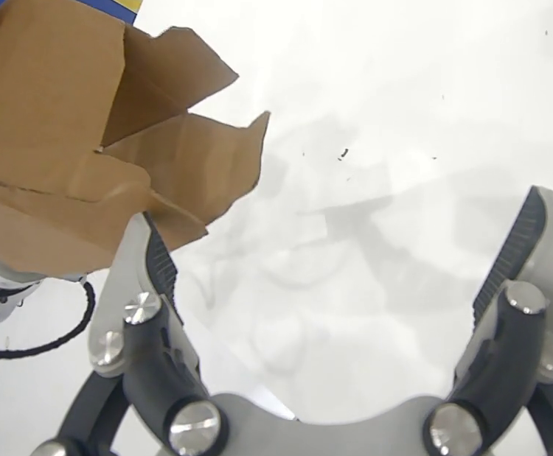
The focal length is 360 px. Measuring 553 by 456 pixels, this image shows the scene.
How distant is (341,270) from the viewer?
0.280 metres

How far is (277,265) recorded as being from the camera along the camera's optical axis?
32.1 centimetres

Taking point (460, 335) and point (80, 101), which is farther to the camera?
point (460, 335)

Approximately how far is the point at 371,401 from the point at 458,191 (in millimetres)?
159

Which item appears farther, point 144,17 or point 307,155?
point 144,17

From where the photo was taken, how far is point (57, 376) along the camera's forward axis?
2227mm

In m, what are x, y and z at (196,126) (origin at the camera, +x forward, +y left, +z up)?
(0.175, 0.037, 0.050)

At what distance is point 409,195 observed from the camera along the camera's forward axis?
25.0 centimetres

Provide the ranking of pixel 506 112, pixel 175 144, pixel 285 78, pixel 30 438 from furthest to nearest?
pixel 30 438 → pixel 285 78 → pixel 506 112 → pixel 175 144

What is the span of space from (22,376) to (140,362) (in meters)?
3.077

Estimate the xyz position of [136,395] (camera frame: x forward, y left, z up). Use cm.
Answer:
(7.6, 2.7, -3.3)

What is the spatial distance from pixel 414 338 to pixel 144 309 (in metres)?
0.201

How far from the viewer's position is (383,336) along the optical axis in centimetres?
25.3

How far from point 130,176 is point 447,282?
0.201m

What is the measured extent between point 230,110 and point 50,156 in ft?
0.957

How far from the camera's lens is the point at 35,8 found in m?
0.123

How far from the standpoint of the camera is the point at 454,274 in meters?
0.226

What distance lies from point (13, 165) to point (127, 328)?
2.65 inches

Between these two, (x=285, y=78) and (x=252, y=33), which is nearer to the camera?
(x=285, y=78)

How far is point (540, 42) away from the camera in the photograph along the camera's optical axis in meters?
0.202

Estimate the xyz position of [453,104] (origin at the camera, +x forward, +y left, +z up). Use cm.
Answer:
(23.5, -13.0, 8.9)

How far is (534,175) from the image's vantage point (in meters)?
0.199

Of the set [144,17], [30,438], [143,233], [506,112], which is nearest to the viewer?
[143,233]
